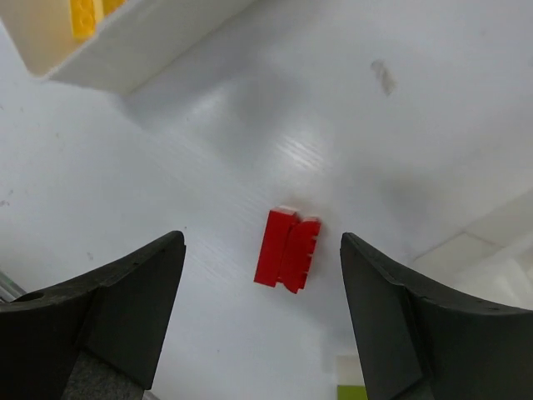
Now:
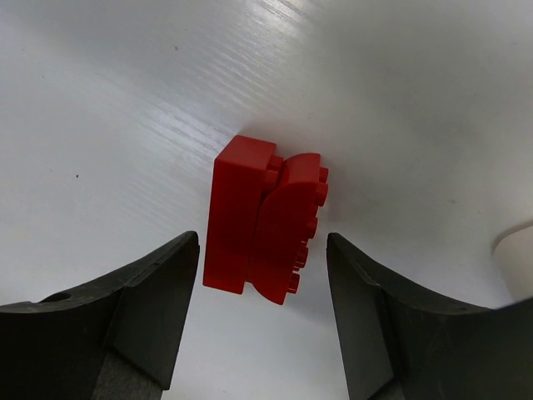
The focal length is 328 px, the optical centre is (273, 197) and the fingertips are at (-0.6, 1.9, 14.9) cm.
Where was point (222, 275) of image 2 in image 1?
[265, 275]
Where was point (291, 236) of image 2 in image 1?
[303, 251]
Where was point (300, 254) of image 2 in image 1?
[306, 263]
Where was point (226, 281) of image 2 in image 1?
[266, 279]
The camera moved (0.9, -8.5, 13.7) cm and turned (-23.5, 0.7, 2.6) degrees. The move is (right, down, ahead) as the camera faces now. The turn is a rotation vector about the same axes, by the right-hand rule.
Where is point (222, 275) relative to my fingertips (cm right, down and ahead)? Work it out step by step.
In image 1: (265, 275)
Lens distortion: small
Without the rotation = (265, 275) rotated by (23.5, -0.7, -2.6) degrees = (261, 139)
Disparity in y = 139 - 275 = -136 px
Pixels from centre = 139 - 197 = -58 px
Depth = (focal length × move down - pixels from centre × move ahead) / disparity = (328 × (-8.5) - (-58) × 13.7) / (-136) = (-2788 - (-794.6)) / (-136) = -1993.4 / (-136) = 14.7 cm
Right of the camera = (x - centre x) × depth / focal length = (222 - 273) × 14.7 / 328 = -2.3 cm
Down from the camera = (y - centre y) × depth / focal length = (275 - 197) × 14.7 / 328 = 3.5 cm
From the fingertips = (right, down, depth) - fingertips = (-2.3, 3.5, 14.7) - (-0.6, 1.9, 14.9) = (-1.7, 1.6, -0.2) cm
If I closed now, would that point be between the fingertips? yes
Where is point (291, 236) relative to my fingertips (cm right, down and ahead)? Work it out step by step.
In image 1: (303, 251)
Lens distortion: small
Without the rotation = (303, 251) rotated by (23.5, -0.7, -2.6) degrees = (299, 113)
Disparity in y = 113 - 236 = -123 px
Pixels from centre = 113 - 197 = -84 px
Depth = (focal length × move down - pixels from centre × move ahead) / disparity = (328 × (-8.5) - (-84) × 13.7) / (-123) = (-2788 - (-1150.8)) / (-123) = -1637.2 / (-123) = 13.3 cm
Right of the camera = (x - centre x) × depth / focal length = (291 - 273) × 13.3 / 328 = 0.7 cm
Down from the camera = (y - centre y) × depth / focal length = (236 - 197) × 13.3 / 328 = 1.6 cm
From the fingertips = (right, down, depth) - fingertips = (0.7, 1.6, 13.3) - (-0.6, 1.9, 14.9) = (1.3, -0.3, -1.6) cm
If I closed now, would that point be between the fingertips? maybe
